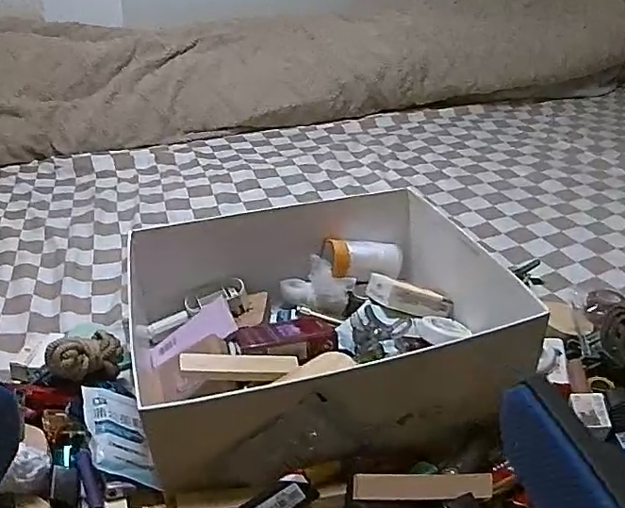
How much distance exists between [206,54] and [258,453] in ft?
3.348

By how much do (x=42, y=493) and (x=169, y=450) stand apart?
4.17 inches

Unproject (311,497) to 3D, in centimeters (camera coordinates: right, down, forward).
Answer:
(0.2, 15.9, 35.7)

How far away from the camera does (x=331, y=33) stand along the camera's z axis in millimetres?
1247

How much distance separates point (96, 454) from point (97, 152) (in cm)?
83.9

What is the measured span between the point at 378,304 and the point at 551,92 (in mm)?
1018

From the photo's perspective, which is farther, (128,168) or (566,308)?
(128,168)

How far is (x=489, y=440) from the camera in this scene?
423 millimetres

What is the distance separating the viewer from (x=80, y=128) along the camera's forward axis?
108.1 centimetres

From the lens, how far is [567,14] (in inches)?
53.51

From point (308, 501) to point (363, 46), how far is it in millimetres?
1066

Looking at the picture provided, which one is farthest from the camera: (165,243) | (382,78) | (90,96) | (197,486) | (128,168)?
(382,78)

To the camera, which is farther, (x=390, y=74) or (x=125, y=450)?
(x=390, y=74)

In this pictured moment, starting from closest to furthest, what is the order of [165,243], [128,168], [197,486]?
1. [197,486]
2. [165,243]
3. [128,168]

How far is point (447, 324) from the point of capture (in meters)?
0.539

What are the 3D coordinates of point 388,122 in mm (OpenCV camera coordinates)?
(166, -278, 1212)

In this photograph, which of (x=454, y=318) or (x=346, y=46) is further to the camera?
(x=346, y=46)

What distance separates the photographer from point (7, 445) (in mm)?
96

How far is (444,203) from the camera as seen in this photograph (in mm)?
871

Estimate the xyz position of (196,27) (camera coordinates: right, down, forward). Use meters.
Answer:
(-0.263, -0.524, 1.252)

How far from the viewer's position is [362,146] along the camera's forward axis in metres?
1.091

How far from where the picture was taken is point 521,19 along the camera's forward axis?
53.13 inches

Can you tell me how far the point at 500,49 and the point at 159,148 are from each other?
0.812 metres
